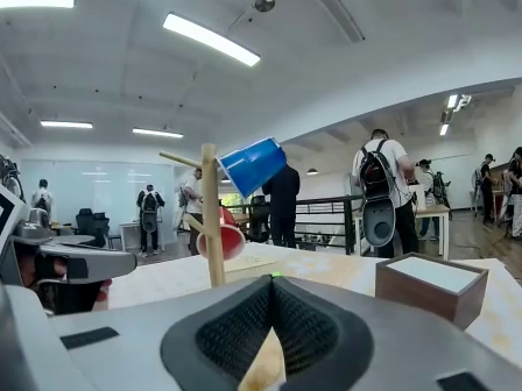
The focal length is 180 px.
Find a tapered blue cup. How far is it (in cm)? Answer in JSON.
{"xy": [253, 166], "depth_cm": 21.6}
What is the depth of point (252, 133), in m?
4.030
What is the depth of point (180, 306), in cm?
6.4
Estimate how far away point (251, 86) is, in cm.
386.7
